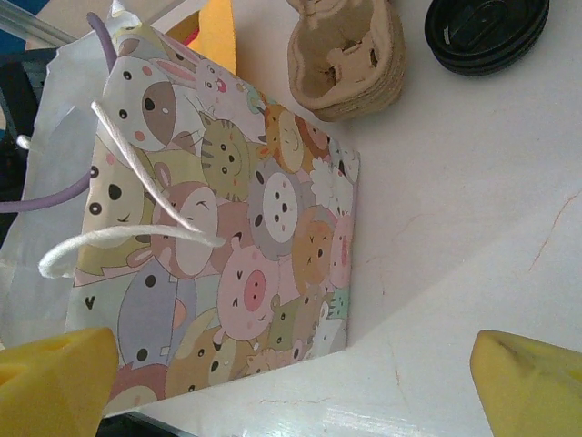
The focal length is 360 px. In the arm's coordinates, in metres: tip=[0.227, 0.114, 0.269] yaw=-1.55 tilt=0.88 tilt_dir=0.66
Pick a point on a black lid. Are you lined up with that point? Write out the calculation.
Black lid: at (476, 36)
Going straight down, the gripper lands at: (471, 309)
Offset right in the image: about 0.028 m
Offset up in the image: about 0.228 m
Image right, in the arm's axes = (cos(yaw), sin(yaw)) = (cos(-1.55), sin(-1.55)) = (0.021, -1.000)
Image up, in the arm's axes = (-sin(yaw), cos(yaw)) = (1.000, 0.021)
Move = offset right * image right + offset up * image up = 0.028 * (0.021, -1.000) + 0.228 * (1.000, 0.021) = (0.229, -0.023) m
Target = tip + move = (0.227, 0.114) + (0.229, -0.023) = (0.456, 0.091) m
Distance to move = sqrt(0.229^2 + (-0.023)^2) = 0.230 m
Lined up (within 0.02 m)? 0.230 >= 0.02, so no
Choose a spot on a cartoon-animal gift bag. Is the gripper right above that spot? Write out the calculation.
Cartoon-animal gift bag: at (213, 268)
Going straight down, the gripper lands at: (471, 309)
Offset right in the image: about -0.085 m
Offset up in the image: about 0.026 m
Image right, in the arm's axes = (cos(yaw), sin(yaw)) = (cos(-1.55), sin(-1.55)) = (0.021, -1.000)
Image up, in the arm's axes = (-sin(yaw), cos(yaw)) = (1.000, 0.021)
Move = offset right * image right + offset up * image up = -0.085 * (0.021, -1.000) + 0.026 * (1.000, 0.021) = (0.024, 0.086) m
Target = tip + move = (0.227, 0.114) + (0.024, 0.086) = (0.251, 0.200) m
Distance to move = sqrt(0.024^2 + 0.086^2) = 0.089 m
Lined up (within 0.02 m)? 0.089 >= 0.02, so no
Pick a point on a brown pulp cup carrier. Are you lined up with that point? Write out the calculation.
Brown pulp cup carrier: at (346, 58)
Going straight down, the gripper lands at: (471, 309)
Offset right in the image: about -0.087 m
Offset up in the image: about 0.245 m
Image right, in the arm's axes = (cos(yaw), sin(yaw)) = (cos(-1.55), sin(-1.55)) = (0.021, -1.000)
Image up, in the arm's axes = (-sin(yaw), cos(yaw)) = (1.000, 0.021)
Move = offset right * image right + offset up * image up = -0.087 * (0.021, -1.000) + 0.245 * (1.000, 0.021) = (0.243, 0.092) m
Target = tip + move = (0.227, 0.114) + (0.243, 0.092) = (0.470, 0.206) m
Distance to move = sqrt(0.243^2 + 0.092^2) = 0.260 m
Lined up (within 0.02 m)? 0.260 >= 0.02, so no
